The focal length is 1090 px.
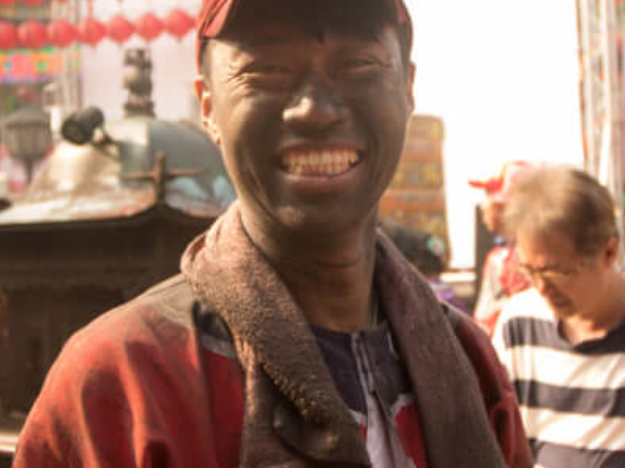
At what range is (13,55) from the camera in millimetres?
26924

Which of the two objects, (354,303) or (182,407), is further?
(354,303)

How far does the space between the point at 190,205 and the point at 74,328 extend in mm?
896

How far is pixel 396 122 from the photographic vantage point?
1.52 meters

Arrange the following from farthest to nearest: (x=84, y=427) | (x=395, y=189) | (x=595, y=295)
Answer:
(x=395, y=189) → (x=595, y=295) → (x=84, y=427)

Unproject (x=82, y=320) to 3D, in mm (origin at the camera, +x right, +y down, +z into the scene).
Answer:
(-1118, 423, 5313)

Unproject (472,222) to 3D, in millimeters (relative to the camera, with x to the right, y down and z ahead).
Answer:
(1502, -102, 10278)

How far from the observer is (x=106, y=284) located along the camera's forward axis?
5023mm

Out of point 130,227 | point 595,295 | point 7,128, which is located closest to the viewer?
point 595,295

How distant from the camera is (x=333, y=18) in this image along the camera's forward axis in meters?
1.45

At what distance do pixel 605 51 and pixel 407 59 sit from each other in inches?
299

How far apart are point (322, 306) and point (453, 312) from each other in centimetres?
42

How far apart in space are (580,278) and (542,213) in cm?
21

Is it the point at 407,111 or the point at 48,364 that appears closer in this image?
the point at 407,111

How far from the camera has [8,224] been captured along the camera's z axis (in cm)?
512

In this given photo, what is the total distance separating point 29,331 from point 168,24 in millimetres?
8292

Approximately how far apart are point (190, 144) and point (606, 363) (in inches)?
130

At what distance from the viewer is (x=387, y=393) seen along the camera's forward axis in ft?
5.06

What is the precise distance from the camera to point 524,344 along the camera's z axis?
3203 millimetres

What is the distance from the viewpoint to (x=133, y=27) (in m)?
13.6

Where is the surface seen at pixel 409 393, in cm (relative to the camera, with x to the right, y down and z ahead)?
(14, 23, 156)

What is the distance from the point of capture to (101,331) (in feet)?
4.49
